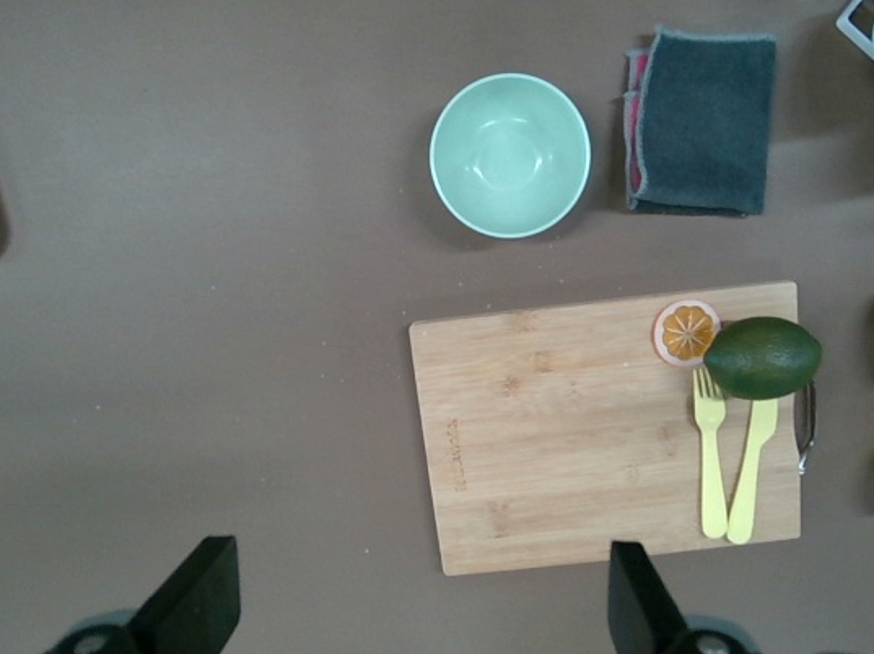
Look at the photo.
Question: Is the width of the green bowl above 20 centimeters? Yes or no?
Answer: No

Question: What's the depth of the cutting board in this frame? Roughly is fine.
Answer: About 55 centimeters

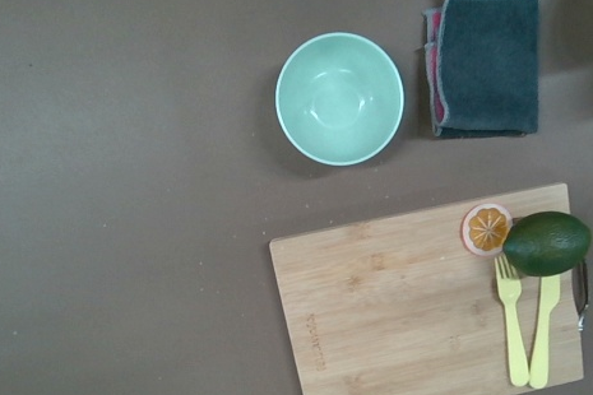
Question: What's the depth of the cutting board in this frame? Roughly is fine.
Answer: About 55 centimeters

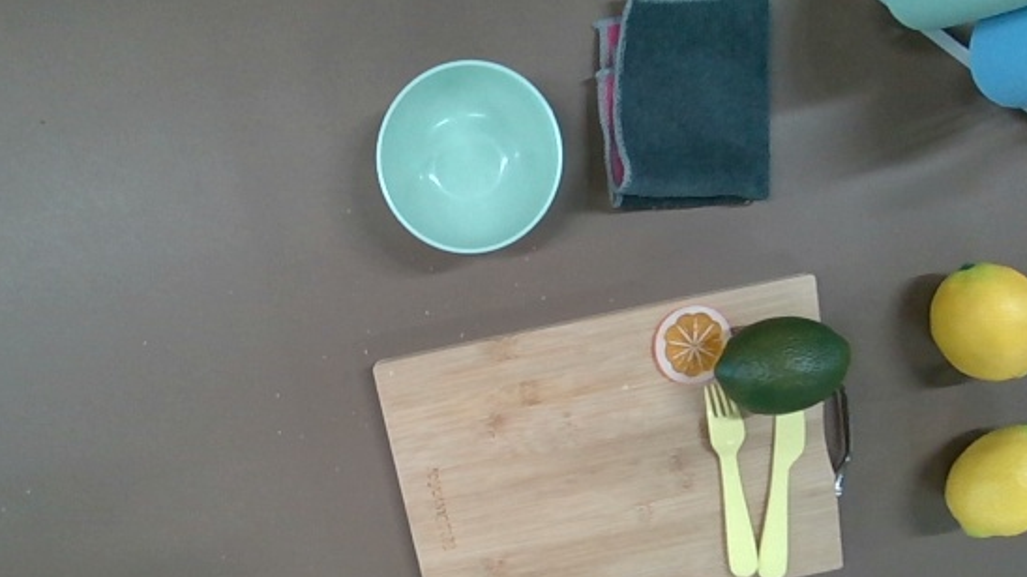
Question: What's the depth of the green bowl in this frame? Roughly is fine.
Answer: About 50 centimeters

